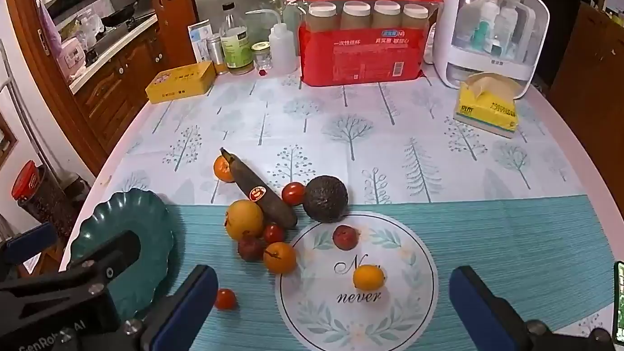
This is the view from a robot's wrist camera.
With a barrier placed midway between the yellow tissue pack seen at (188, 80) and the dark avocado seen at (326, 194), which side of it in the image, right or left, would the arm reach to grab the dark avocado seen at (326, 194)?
Right

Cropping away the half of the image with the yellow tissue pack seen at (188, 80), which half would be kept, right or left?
Right

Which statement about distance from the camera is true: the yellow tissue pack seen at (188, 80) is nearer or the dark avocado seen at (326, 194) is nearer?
The dark avocado is nearer

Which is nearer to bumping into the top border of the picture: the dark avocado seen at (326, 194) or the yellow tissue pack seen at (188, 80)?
The yellow tissue pack

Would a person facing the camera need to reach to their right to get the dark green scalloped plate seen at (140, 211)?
Yes

